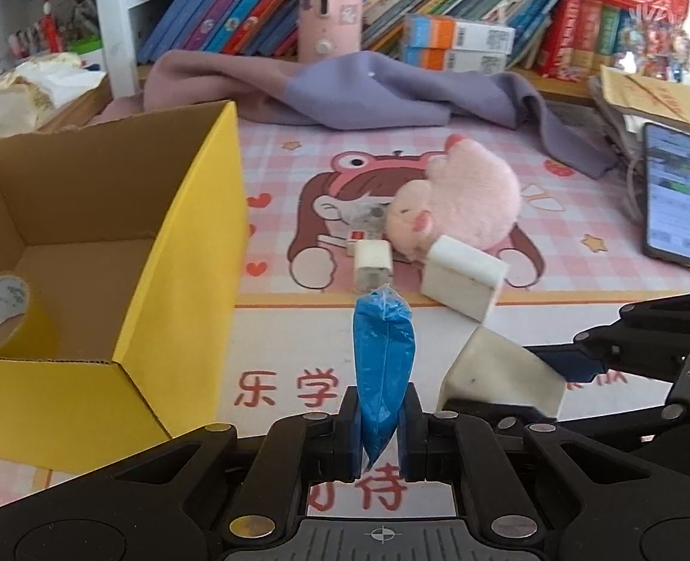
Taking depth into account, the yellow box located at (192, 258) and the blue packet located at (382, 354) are 5 in apart.
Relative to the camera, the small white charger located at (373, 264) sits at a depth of 12 in.
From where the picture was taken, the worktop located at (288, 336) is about 12 in away.
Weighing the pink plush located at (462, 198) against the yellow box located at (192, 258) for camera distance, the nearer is the yellow box.
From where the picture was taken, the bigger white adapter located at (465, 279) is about 11 in away.
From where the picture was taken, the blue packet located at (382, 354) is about 5 in away.
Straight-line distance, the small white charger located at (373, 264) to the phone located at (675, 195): 13 in.
